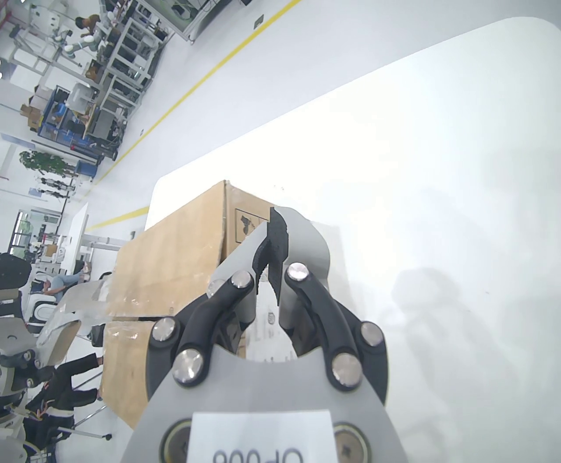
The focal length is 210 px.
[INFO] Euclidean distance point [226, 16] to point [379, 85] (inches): 134.2
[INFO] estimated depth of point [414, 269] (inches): 9.1
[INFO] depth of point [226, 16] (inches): 100.5
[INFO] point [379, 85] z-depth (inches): 12.8
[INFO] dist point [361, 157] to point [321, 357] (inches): 12.3
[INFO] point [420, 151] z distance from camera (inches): 10.3
